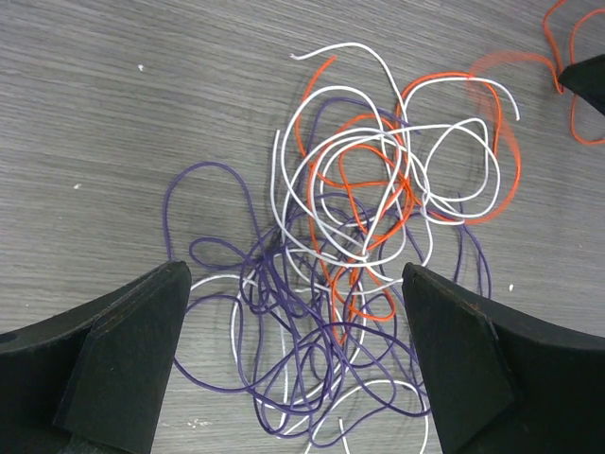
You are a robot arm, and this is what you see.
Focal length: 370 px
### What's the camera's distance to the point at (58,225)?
Somewhere near 193 millimetres.

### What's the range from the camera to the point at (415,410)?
Its depth is about 276 millimetres.

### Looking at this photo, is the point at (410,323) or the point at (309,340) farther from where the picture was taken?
I'd go with the point at (309,340).

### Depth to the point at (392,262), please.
Maybe 259 millimetres.

